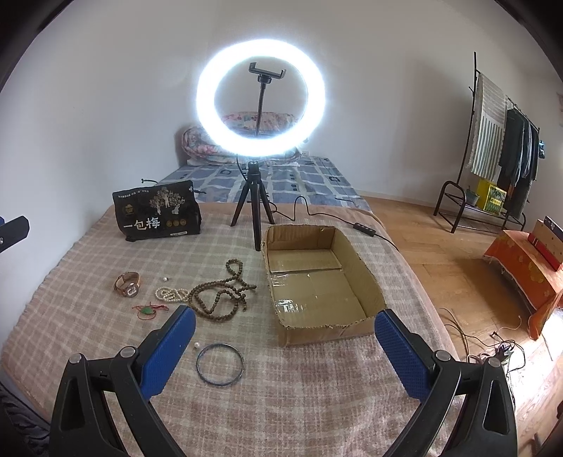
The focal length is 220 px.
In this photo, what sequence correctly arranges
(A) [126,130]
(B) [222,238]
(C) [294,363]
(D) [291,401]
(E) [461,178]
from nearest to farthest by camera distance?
(D) [291,401] → (C) [294,363] → (B) [222,238] → (A) [126,130] → (E) [461,178]

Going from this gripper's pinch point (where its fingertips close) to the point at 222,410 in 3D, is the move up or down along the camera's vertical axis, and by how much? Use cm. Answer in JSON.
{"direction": "down", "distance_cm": 17.3}

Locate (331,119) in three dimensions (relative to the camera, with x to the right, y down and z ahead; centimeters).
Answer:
(38.8, -99.7, 148.5)

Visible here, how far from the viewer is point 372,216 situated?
0.714 m

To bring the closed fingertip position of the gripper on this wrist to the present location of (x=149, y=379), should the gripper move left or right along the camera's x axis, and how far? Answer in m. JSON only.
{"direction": "left", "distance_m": 0.049}

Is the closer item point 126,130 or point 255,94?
point 126,130

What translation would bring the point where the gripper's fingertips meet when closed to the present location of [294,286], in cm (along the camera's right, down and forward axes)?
(2.0, 4.2, 26.9)

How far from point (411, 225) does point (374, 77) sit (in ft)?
4.077

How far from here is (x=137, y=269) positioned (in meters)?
0.400

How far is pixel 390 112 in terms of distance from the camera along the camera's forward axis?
1.398 meters

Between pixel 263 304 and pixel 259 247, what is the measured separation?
6.85 inches

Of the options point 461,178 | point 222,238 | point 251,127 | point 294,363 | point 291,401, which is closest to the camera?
point 291,401

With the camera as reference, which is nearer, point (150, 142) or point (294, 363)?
point (294, 363)

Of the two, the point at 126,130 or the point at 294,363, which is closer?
the point at 294,363

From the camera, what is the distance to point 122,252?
1.448 feet

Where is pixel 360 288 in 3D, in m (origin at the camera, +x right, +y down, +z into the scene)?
(0.143, 0.081, 0.376)

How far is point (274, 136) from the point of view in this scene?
420 millimetres

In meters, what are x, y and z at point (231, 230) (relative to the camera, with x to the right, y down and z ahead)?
(-0.138, -0.037, 0.564)

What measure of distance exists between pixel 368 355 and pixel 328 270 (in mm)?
201

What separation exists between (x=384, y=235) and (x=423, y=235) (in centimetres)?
99.4

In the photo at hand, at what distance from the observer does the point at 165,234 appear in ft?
1.669

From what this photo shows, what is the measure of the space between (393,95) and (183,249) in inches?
74.64

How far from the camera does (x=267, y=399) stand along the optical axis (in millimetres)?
227

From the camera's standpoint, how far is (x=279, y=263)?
0.450m

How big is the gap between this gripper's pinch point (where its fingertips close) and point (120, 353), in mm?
96

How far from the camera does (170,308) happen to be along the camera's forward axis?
0.334m

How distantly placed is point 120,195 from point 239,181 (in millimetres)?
582
